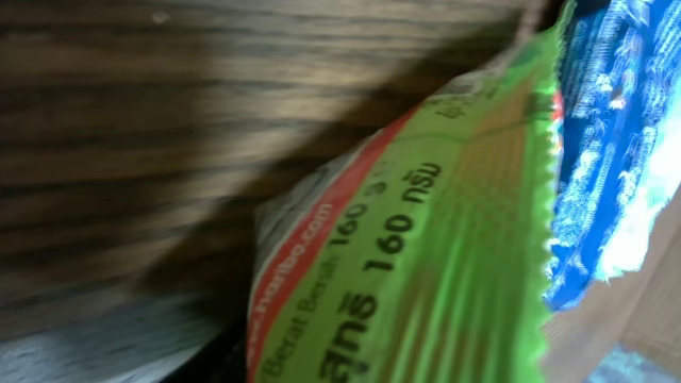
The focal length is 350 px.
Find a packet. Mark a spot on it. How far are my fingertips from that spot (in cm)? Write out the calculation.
Where the fingertips would meet: at (336, 316), depth: about 9.5 cm
Packet: at (400, 283), depth: about 5.4 cm
Ahead = object depth - fingertip depth = 5.4 - 9.5 = -4.1 cm
Right of the fingertips: about 1.0 cm
Down from the fingertips: about -2.0 cm
Total distance = sqrt(ahead^2 + right^2 + down^2) = sqrt((-4.1)^2 + 1.0^2 + (-2.0)^2) = 4.7 cm
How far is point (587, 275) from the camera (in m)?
0.136
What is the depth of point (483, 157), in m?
0.069
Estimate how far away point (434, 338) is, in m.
0.048
